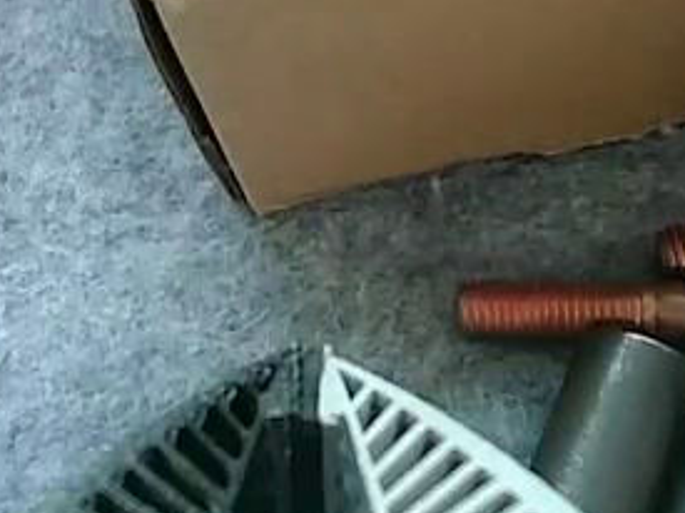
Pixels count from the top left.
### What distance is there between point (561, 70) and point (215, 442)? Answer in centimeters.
7.7 cm

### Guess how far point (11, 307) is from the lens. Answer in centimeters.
18.6 cm

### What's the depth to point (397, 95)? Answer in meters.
0.157 m

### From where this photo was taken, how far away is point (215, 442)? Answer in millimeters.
116 mm

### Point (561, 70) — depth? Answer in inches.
6.3 in

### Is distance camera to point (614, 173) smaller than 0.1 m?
No

